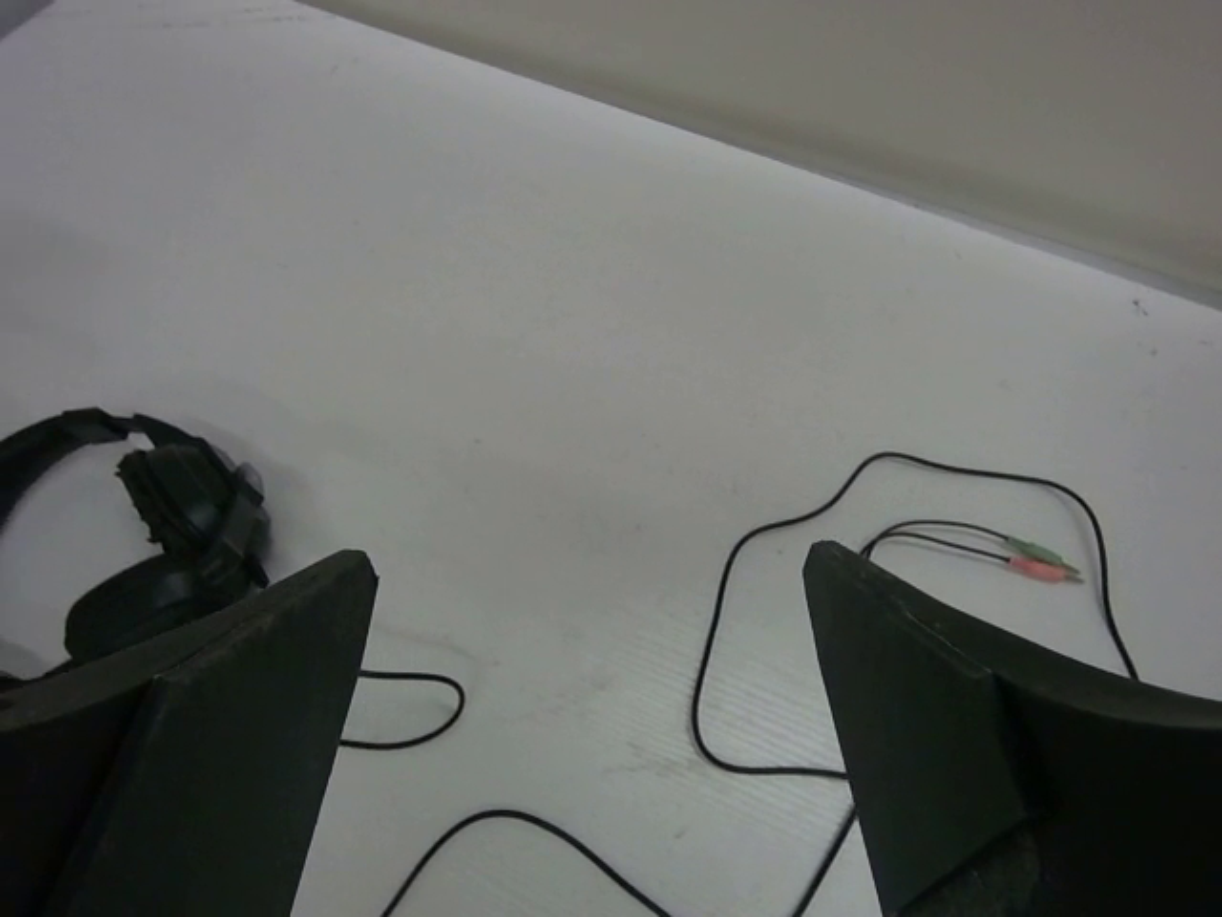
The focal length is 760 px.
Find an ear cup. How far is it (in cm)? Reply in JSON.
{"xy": [155, 597], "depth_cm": 37.7}
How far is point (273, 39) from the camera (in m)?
0.685
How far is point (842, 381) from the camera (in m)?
0.518
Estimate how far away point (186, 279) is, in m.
0.552
